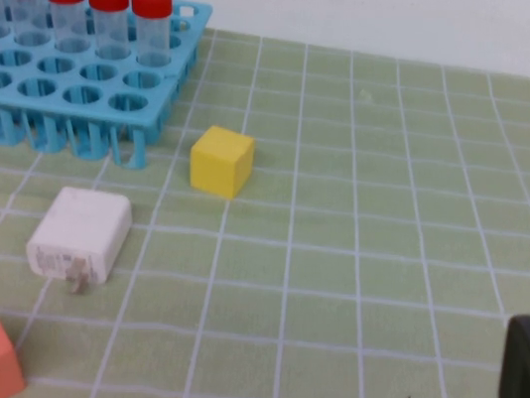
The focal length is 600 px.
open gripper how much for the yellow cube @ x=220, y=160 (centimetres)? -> The yellow cube @ x=220, y=160: about 4.9 cm.
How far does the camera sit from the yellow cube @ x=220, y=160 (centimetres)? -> Maybe 42.6 cm.
